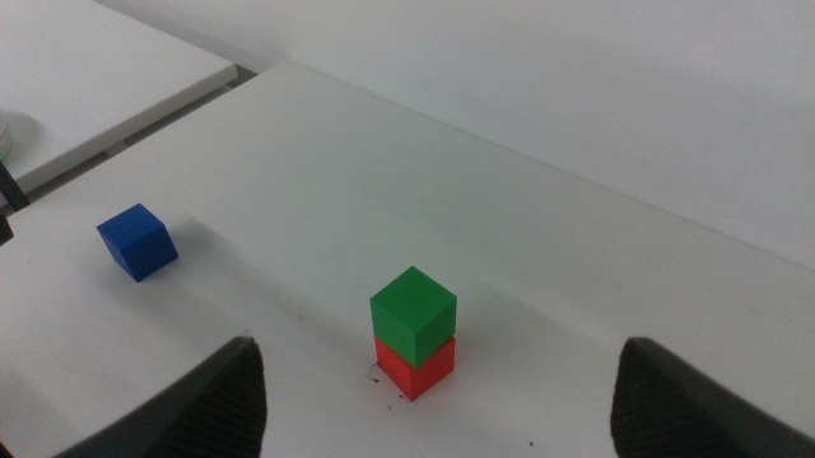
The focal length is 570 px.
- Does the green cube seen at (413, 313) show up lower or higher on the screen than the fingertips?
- higher
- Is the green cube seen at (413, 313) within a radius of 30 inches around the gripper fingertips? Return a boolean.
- true
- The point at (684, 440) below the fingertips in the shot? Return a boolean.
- true
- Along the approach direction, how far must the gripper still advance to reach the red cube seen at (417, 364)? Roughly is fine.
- 12 inches
